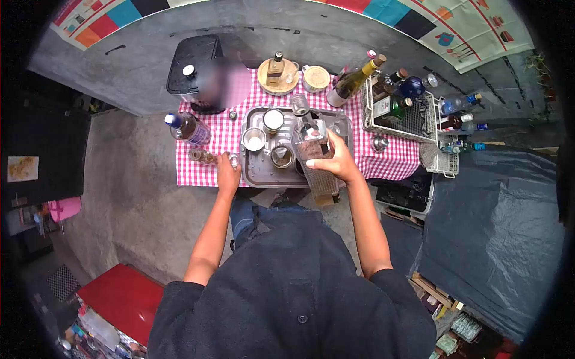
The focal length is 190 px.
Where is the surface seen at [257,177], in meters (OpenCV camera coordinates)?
(-0.113, -0.009, 0.678)

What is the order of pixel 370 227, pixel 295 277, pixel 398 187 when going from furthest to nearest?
pixel 398 187 > pixel 370 227 > pixel 295 277

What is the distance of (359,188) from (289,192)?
1057 mm

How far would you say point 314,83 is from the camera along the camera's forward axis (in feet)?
2.019

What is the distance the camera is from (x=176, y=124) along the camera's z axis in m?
0.397

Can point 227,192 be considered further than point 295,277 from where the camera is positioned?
Yes

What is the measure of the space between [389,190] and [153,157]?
1.929 m

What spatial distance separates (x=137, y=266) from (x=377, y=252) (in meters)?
2.106

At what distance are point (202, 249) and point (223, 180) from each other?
223 mm

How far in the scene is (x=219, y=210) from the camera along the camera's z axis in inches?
18.93

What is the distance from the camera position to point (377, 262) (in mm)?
350

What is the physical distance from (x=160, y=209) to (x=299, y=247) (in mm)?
1446

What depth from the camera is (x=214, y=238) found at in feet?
1.361

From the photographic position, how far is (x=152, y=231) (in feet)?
4.157

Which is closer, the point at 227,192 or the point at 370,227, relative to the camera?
the point at 370,227

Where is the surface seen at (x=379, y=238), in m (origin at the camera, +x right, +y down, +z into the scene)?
(0.208, 0.133, 0.370)

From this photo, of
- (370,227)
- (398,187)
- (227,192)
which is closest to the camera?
(370,227)

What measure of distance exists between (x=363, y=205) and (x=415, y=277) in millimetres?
1131

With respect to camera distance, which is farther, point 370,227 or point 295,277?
point 370,227

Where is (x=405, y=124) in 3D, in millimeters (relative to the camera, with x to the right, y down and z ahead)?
(547, -261, 704)

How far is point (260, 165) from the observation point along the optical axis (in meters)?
0.680

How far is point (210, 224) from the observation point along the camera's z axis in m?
0.443

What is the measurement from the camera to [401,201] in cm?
117.6
